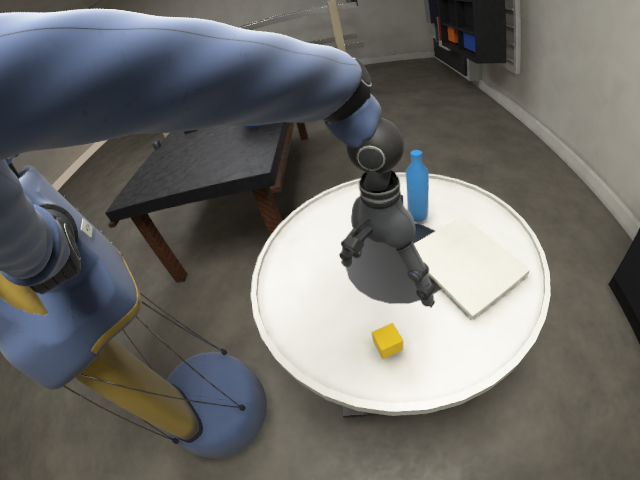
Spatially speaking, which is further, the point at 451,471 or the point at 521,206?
the point at 521,206

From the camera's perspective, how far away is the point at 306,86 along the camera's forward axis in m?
0.268

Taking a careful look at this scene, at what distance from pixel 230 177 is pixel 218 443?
1262mm

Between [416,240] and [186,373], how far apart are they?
1.259 metres

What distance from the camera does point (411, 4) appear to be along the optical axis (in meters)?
4.848

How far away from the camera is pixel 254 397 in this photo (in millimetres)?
1322

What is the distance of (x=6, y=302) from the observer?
48.2 cm

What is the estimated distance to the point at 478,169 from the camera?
2473 mm

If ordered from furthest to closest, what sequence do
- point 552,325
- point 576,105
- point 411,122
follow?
point 411,122 → point 576,105 → point 552,325

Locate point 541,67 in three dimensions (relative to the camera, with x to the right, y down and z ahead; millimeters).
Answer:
(2188, -1704, 2317)

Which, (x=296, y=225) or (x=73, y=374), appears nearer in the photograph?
(x=73, y=374)

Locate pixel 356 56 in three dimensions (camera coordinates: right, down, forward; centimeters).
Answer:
(73.0, -366.9, 567.3)

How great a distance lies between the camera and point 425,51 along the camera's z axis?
17.995 ft

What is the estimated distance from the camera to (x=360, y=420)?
130.0cm

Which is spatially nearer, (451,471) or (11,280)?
(11,280)

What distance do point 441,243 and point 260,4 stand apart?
20.268 feet

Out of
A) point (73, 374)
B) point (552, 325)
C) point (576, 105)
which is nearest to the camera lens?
point (73, 374)

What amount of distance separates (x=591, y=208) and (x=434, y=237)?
1.943 m

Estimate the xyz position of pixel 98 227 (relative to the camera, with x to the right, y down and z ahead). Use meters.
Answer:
(-2.654, -0.150, 3.212)

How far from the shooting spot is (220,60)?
189 mm

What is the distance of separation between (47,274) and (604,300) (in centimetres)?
234.6

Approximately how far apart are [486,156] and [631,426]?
2428 mm

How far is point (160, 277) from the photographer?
2.308 metres
